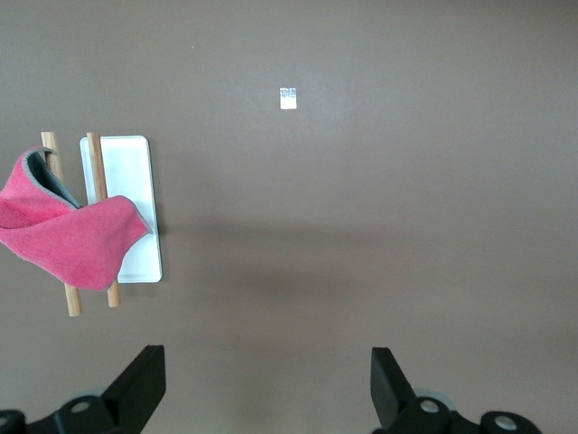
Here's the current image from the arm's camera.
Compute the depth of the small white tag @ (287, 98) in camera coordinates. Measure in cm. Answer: 53.2 centimetres
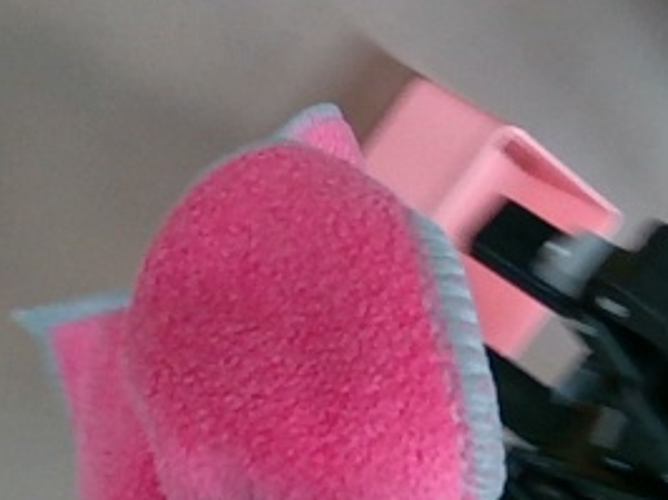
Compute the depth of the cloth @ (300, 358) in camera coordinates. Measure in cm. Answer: 14.9 centimetres
